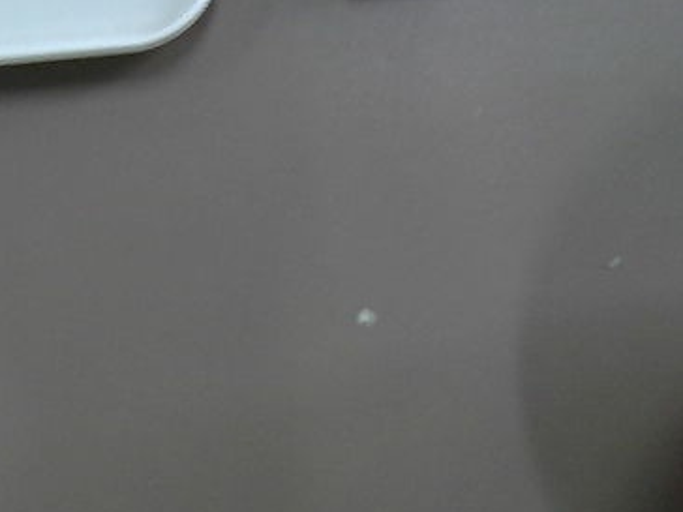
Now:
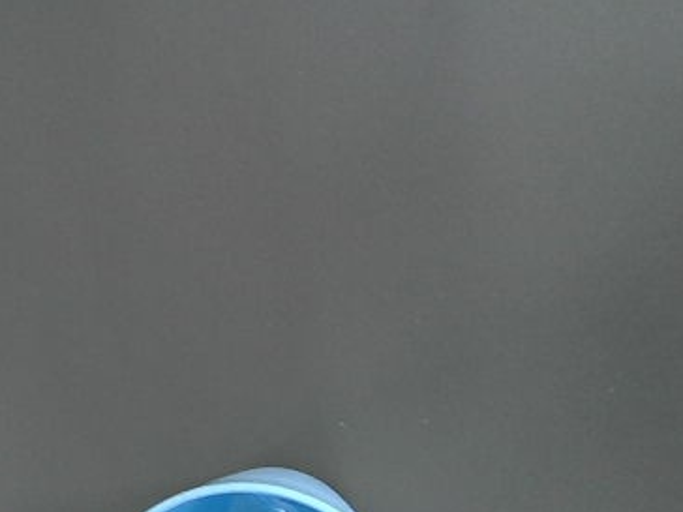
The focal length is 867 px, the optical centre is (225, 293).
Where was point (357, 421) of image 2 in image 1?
out of view
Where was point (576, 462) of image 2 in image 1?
out of view
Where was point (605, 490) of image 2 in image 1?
out of view
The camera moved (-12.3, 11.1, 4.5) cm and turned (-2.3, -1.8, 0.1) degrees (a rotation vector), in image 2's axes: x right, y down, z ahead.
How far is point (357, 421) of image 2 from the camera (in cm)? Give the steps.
Match in image 1: out of view, so can't triangulate
Estimated depth ≈ 26.7 cm
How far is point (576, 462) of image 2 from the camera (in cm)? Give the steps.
Match in image 1: out of view, so can't triangulate
Estimated depth ≈ 25.8 cm
